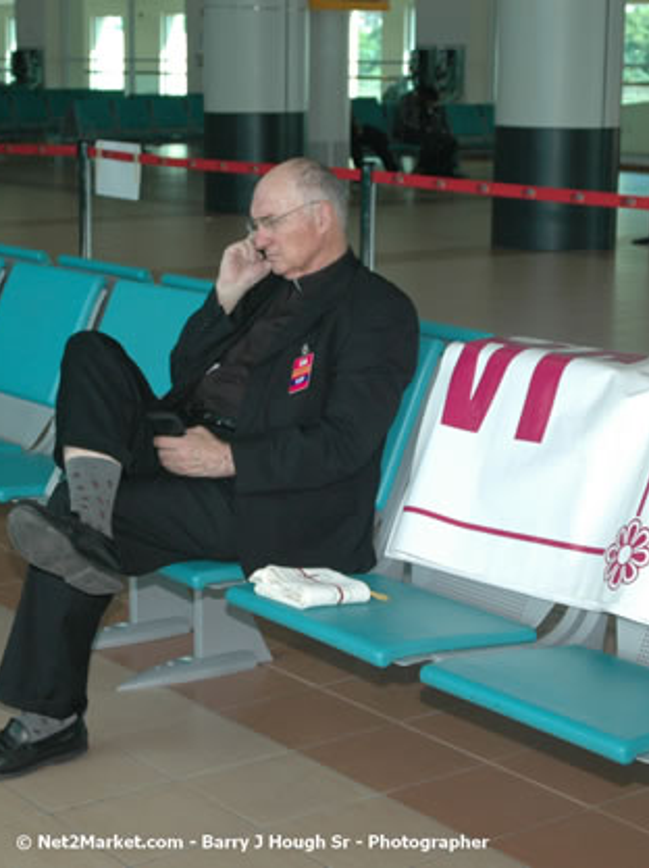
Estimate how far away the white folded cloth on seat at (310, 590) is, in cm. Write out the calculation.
Edges: (252, 585), (371, 591)
Physical span ≈ 24.0 cm
Apparent span = √((371 - 252)² + (591 - 585)²) = 119 px
Focal length ≈ 1650 px
Depth = focal length · physical span / apparent span = 1650 · 24.0 / 119 = 332.8 cm
